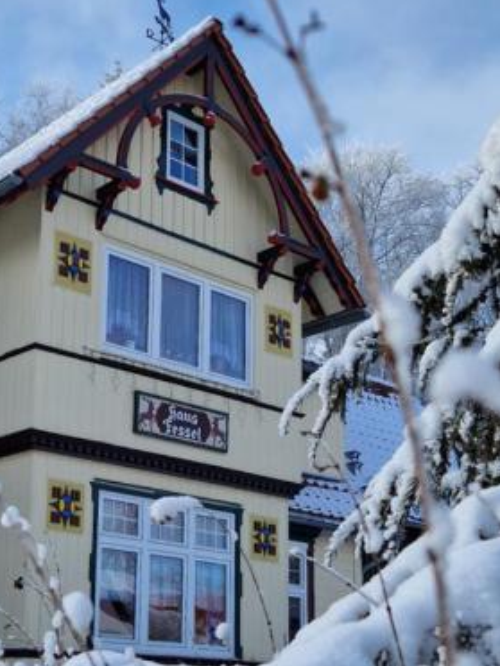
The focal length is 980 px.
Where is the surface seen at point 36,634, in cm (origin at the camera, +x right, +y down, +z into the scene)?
(-238, 338, 1054)

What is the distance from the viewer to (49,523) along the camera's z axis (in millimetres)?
11256

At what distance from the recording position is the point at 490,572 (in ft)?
8.59

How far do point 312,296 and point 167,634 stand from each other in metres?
6.01

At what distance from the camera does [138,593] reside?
1198cm

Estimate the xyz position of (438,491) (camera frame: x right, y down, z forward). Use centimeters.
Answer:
(87, 74, 463)

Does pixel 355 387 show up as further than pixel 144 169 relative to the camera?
No

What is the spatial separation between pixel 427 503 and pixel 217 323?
13116 millimetres

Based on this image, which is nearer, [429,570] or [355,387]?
[429,570]

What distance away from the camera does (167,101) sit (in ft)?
46.9

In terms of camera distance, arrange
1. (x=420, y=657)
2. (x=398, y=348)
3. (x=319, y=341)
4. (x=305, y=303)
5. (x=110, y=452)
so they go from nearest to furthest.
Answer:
1. (x=398, y=348)
2. (x=420, y=657)
3. (x=110, y=452)
4. (x=305, y=303)
5. (x=319, y=341)

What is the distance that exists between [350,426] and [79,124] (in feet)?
31.5

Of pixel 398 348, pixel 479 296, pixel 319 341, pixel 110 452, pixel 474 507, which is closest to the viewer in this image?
pixel 398 348

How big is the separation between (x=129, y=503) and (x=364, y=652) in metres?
10.2

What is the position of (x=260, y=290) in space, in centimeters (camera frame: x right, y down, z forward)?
(14, -60, 1490)

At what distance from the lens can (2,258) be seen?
12.9 m

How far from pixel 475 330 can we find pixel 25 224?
9.04 m

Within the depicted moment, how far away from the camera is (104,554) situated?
11.8m

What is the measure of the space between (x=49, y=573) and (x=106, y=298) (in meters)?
10.5

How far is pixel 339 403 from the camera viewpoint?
15.6 ft

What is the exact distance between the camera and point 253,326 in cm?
1457

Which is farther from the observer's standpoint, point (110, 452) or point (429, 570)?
point (110, 452)

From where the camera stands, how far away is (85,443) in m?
11.9
